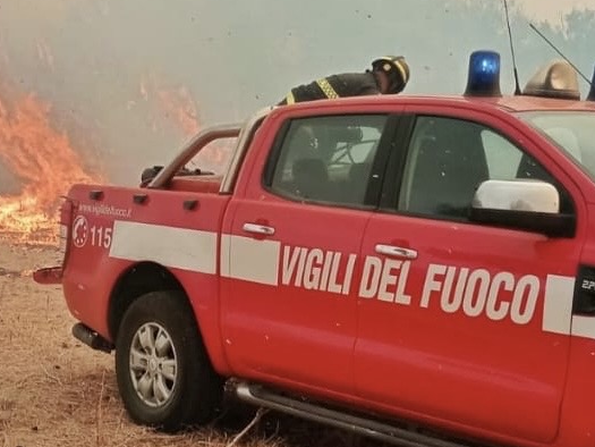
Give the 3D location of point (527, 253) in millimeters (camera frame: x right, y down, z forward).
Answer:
(772, 102, 3421)

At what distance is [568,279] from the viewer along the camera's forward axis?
3314 millimetres

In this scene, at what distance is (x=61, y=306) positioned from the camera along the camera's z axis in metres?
9.05

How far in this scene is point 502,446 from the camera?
3.60 m

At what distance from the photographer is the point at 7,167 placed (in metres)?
16.1

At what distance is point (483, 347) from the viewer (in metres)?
3.52

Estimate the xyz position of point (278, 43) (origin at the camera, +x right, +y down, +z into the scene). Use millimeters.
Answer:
(-287, -2626, 14590)

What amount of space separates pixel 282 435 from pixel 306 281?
47.3 inches

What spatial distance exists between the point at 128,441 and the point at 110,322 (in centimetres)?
75

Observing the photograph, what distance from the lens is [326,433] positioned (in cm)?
506

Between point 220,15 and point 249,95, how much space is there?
4.53 feet

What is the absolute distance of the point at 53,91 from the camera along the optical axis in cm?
1626

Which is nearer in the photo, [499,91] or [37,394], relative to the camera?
[499,91]

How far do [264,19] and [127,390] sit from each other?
407 inches

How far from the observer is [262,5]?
1475cm

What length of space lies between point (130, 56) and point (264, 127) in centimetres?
1179

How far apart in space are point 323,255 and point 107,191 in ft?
5.65

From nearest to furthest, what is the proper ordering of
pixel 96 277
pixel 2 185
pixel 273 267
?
1. pixel 273 267
2. pixel 96 277
3. pixel 2 185

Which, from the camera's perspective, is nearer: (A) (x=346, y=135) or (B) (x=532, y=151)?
(B) (x=532, y=151)

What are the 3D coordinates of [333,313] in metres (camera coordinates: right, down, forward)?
(0.15, 0.37, 4.05)

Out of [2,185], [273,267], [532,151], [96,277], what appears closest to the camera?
[532,151]

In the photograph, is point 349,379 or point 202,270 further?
point 202,270

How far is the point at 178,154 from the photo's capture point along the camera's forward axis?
5296 mm
